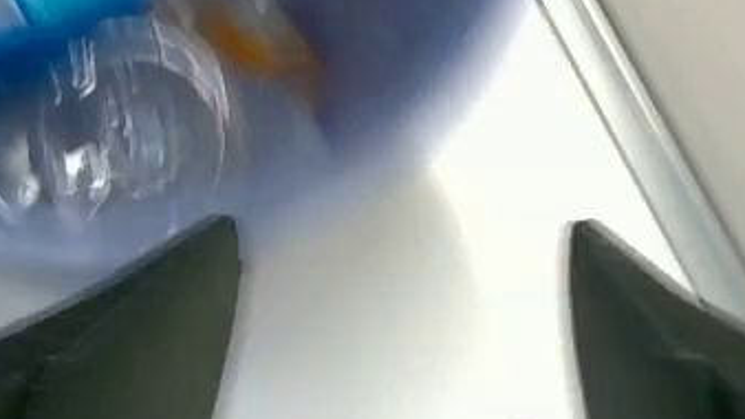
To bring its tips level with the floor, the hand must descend 32.6 centimetres.
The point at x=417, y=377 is 0.0 centimetres above the floor.
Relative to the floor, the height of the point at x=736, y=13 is 8.9 centimetres.
